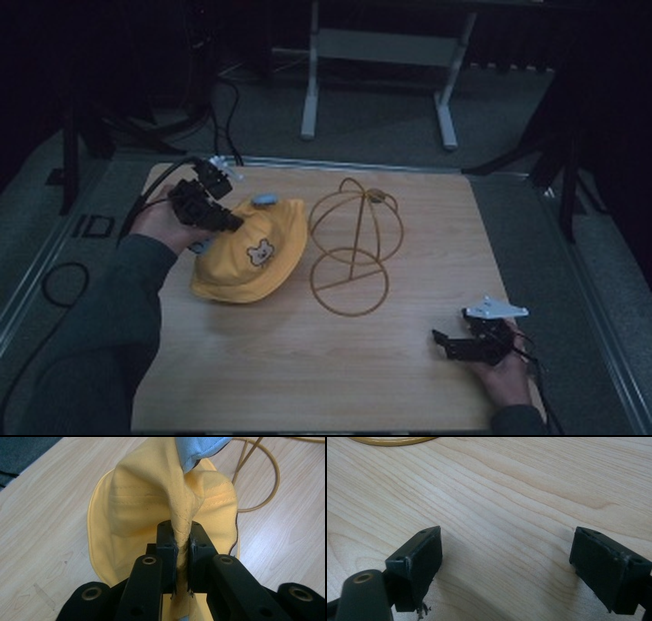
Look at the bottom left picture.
Input: Is the spot at pixel (31,448) located more distant from the camera compared to the spot at pixel (244,534)?
Output: yes
Input: Compute the depth of the spot at pixel (177,483) in camera coordinates. No need to be exact. Use a full sentence.
Output: From the look of it, the spot at pixel (177,483) is 0.09 m from the camera.
Input: The spot at pixel (260,468) is how far from the camera? No need to be exact. Tell me briefly.
Output: The depth of the spot at pixel (260,468) is 0.32 m.
